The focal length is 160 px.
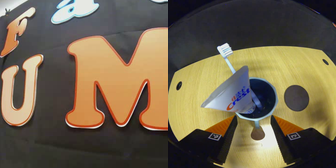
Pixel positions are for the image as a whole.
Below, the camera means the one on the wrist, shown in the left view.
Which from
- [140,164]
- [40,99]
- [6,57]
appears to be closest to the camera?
[140,164]

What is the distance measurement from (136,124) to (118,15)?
0.37 m

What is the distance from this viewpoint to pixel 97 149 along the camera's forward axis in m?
0.39

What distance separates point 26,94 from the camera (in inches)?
22.75

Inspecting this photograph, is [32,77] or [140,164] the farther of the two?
[32,77]

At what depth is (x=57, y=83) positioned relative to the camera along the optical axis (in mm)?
517

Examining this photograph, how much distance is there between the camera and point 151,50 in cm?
38.7

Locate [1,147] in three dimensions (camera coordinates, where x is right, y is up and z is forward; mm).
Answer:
(-358, -301, 587)

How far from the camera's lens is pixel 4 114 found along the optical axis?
621 millimetres

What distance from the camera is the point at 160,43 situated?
37.8cm

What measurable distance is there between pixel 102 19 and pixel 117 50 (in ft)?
0.51

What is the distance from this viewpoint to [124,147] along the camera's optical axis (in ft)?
1.17

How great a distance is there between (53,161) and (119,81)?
0.33 m

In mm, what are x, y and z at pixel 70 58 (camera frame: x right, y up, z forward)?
(-40, 95, 515)

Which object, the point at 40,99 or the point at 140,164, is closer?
the point at 140,164

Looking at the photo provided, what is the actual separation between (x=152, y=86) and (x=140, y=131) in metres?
0.12

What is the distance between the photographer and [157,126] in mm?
331

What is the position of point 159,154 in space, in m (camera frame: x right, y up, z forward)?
(0.182, -0.169, 0.312)

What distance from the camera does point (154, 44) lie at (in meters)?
0.39

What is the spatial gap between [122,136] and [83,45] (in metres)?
0.32

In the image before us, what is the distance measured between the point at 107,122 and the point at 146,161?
0.482ft

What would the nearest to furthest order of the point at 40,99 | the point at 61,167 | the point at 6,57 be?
the point at 61,167 → the point at 40,99 → the point at 6,57

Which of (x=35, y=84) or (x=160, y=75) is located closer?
(x=160, y=75)
